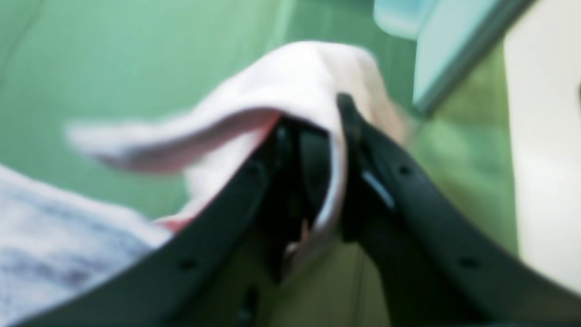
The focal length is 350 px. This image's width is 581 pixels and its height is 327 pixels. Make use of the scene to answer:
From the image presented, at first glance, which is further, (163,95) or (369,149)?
(163,95)

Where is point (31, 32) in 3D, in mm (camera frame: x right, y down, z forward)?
(-263, -135, 384)

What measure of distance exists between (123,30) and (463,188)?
39.8 cm

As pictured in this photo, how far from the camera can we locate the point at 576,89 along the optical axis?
1.325 ft

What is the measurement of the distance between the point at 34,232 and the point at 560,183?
20.51 inches

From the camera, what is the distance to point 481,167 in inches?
14.18

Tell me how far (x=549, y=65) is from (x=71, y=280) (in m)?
0.568

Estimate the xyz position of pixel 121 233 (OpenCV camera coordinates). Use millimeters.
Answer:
(-144, 59, 329)

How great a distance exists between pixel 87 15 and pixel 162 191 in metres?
0.214

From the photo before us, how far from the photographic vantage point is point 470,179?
356 mm

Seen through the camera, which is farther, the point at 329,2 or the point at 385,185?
the point at 329,2

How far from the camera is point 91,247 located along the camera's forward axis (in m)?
0.328

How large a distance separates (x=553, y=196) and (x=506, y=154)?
0.229ft

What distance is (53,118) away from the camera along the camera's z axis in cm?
36.2

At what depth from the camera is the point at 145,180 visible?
0.349 m

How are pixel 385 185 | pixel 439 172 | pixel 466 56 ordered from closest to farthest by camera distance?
pixel 385 185 < pixel 466 56 < pixel 439 172

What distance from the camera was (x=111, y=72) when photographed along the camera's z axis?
37.7 cm

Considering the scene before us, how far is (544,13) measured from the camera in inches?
17.33

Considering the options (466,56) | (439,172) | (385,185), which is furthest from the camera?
(439,172)

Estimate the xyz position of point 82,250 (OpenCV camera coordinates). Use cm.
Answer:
(-17.5, 7.3, 32.8)

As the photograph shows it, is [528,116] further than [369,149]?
Yes

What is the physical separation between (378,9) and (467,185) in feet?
0.785

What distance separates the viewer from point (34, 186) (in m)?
0.338
